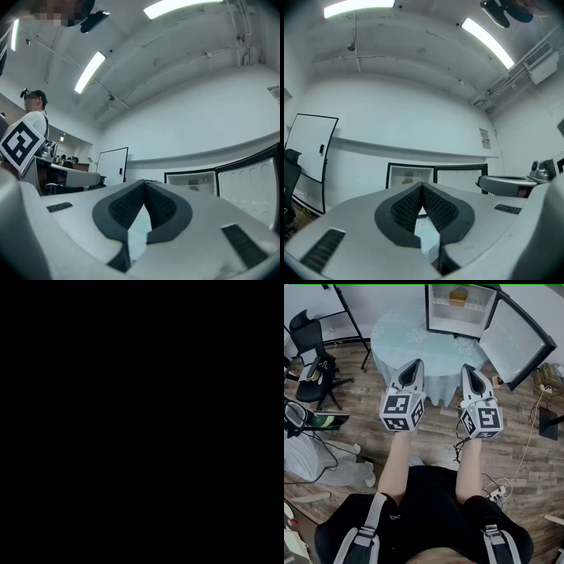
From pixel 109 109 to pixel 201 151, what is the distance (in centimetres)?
271.5

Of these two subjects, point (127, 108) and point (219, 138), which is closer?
point (219, 138)

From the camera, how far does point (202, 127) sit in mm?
958

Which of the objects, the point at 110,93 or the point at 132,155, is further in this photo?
the point at 110,93

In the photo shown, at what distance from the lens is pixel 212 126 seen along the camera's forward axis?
862 mm

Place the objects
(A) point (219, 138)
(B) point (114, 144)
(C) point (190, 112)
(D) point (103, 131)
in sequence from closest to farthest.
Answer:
(A) point (219, 138), (C) point (190, 112), (B) point (114, 144), (D) point (103, 131)

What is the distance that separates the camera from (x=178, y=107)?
1.335 metres

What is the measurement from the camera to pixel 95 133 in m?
3.149

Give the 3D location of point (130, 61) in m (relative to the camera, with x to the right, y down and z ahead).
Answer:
(-0.211, -1.638, 1.342)

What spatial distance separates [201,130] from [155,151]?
76.6 cm

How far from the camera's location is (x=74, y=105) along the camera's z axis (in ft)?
8.289

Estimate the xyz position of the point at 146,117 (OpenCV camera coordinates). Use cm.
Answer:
(13.9, -51.1, 180.9)

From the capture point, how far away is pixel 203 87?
1116 millimetres

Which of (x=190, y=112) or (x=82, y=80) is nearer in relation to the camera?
(x=190, y=112)

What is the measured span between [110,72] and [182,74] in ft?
5.326

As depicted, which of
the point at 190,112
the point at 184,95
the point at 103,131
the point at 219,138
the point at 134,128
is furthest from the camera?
the point at 103,131

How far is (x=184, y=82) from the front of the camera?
145.9cm

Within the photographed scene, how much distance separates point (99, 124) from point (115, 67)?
2.397m

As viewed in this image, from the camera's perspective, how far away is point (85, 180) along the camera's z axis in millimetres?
121

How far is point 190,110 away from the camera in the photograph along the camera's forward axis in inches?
45.99

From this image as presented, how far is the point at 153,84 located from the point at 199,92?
103.0 centimetres

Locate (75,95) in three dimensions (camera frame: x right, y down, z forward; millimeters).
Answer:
(-2269, -1540, 2280)

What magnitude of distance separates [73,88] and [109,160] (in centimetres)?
246.2
